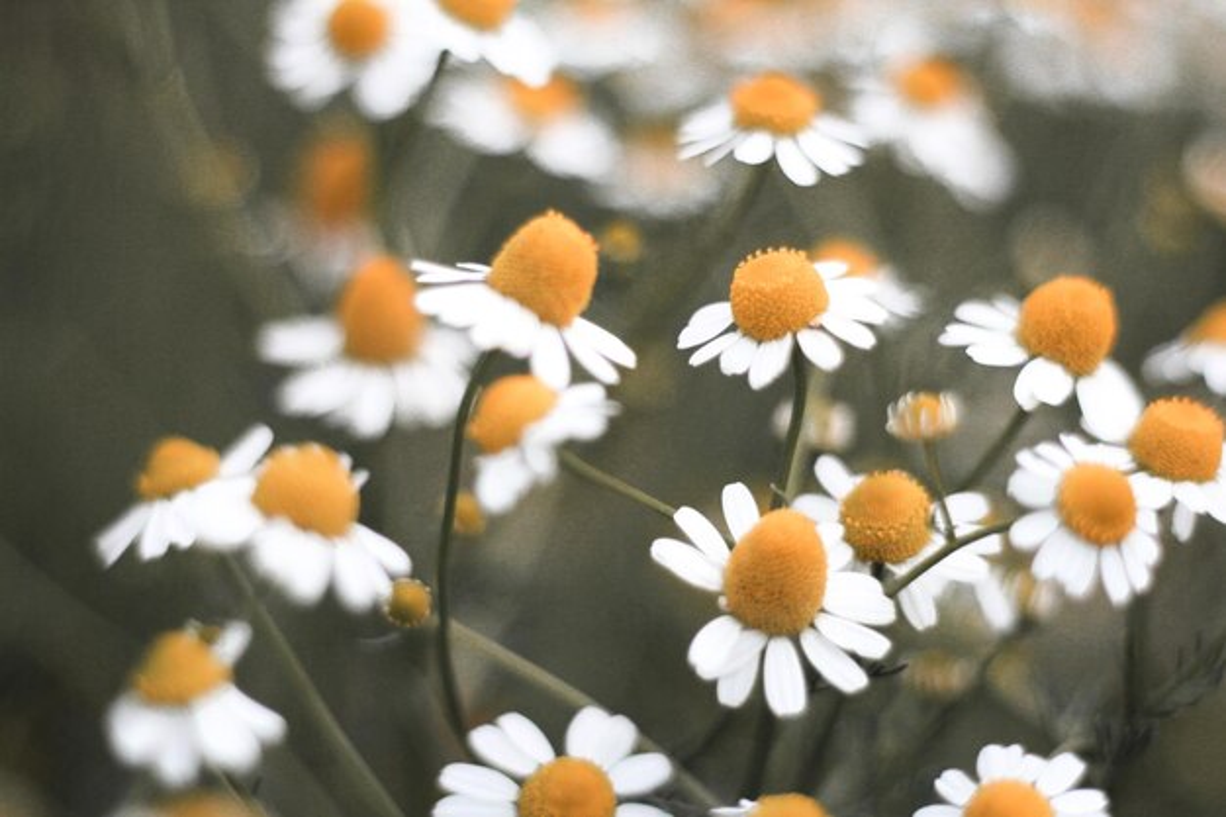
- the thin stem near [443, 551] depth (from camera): 18.2 cm.
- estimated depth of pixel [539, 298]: 19.3 cm.
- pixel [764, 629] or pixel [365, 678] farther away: Pixel [365, 678].
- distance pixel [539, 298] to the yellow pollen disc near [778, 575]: 3.3 cm.
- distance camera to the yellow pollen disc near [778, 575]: 17.6 cm.
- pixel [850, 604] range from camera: 17.8 cm.
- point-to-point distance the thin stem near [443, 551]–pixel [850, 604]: 3.2 cm.
